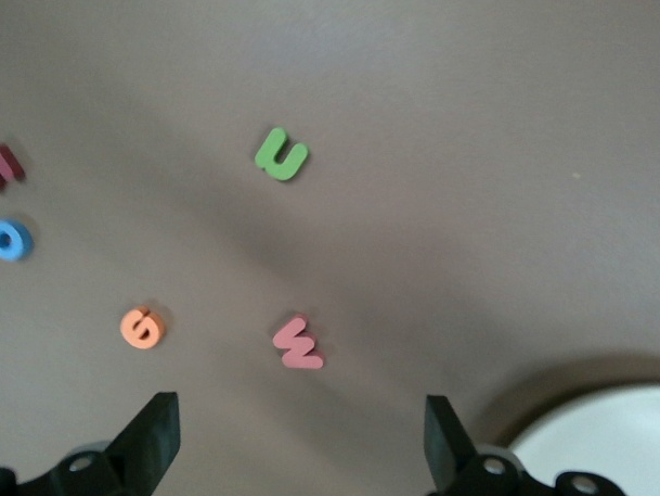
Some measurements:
Pixel 105,493 vs the beige plate located at 623,446: is the first one farther from the camera? Format: JSON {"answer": false}
Pixel 503,297 vs pixel 229,495: is the first one farther from the camera? Format: JSON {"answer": false}
Pixel 276,366 vs pixel 441,210: is the first one farther from the camera? Format: JSON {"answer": true}
Tell me the distance from the camera to pixel 301,313. Measure in centimeters. Format: JSON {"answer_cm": 26.1}
